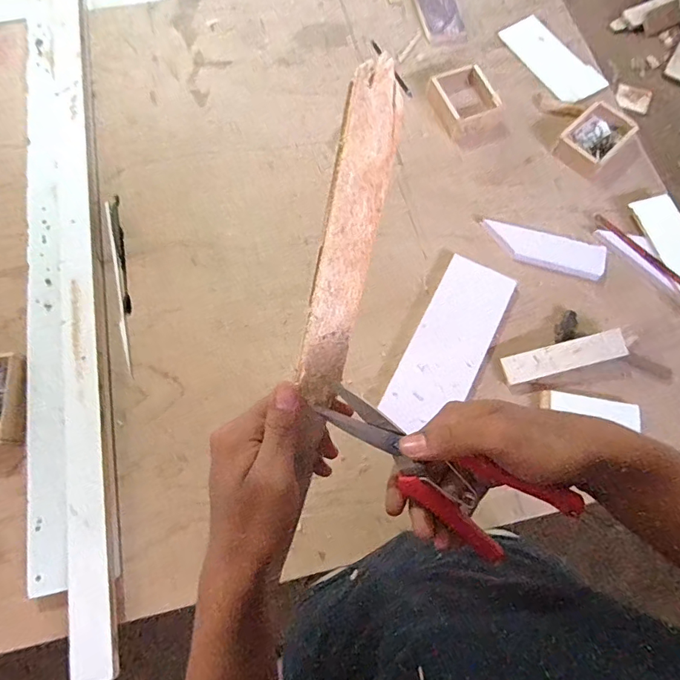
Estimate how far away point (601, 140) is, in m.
0.83
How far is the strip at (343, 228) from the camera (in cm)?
28.5
